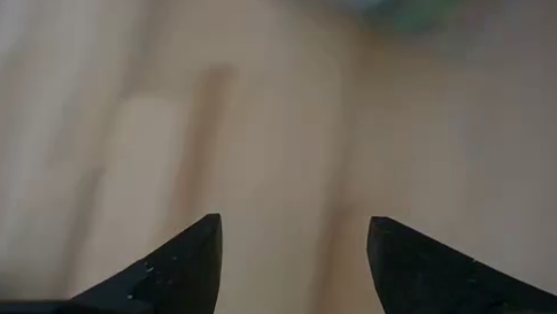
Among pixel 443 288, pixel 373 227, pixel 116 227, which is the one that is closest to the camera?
pixel 443 288

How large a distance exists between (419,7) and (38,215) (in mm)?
251

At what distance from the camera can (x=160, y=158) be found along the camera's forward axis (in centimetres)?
21.2

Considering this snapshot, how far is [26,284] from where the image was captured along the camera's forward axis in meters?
0.211

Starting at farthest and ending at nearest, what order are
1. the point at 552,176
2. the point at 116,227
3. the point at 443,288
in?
1. the point at 116,227
2. the point at 552,176
3. the point at 443,288

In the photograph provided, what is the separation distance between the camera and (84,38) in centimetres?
23.9

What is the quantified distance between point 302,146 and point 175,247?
0.127 metres

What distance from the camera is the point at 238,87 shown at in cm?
21.3

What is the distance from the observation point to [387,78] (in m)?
0.199

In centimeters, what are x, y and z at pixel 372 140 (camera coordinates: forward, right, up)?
(19.4, 4.8, 0.8)

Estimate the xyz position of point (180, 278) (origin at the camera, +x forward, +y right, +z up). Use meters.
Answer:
(0.067, -0.018, -0.022)

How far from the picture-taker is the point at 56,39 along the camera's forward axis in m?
0.243

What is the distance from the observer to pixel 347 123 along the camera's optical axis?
0.198m

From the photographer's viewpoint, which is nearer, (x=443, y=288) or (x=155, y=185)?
(x=443, y=288)

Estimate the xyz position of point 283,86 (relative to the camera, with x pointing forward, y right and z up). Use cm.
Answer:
(20.8, 0.2, 3.9)

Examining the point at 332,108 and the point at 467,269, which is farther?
the point at 332,108

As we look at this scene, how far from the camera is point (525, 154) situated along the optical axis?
7.11 inches

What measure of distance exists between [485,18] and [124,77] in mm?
206

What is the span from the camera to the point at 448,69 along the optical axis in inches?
7.67

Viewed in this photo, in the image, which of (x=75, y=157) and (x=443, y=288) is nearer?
(x=443, y=288)

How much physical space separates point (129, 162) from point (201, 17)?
97mm

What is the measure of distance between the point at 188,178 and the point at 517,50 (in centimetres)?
18.4

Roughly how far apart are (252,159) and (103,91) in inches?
4.18
